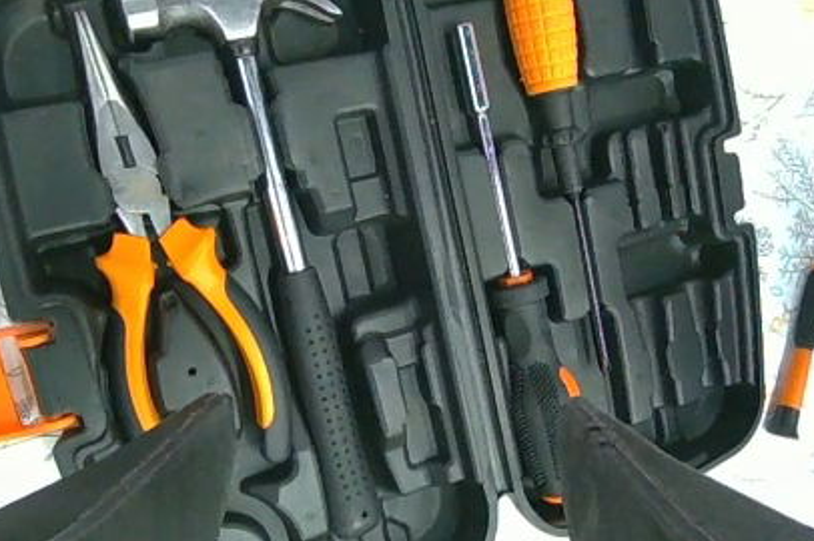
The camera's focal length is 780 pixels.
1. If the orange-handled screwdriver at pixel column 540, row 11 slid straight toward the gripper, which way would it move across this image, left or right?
left
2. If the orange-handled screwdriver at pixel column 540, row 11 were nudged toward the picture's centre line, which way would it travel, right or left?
left
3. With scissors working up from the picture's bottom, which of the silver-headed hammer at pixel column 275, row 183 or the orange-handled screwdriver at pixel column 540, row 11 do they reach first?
the silver-headed hammer
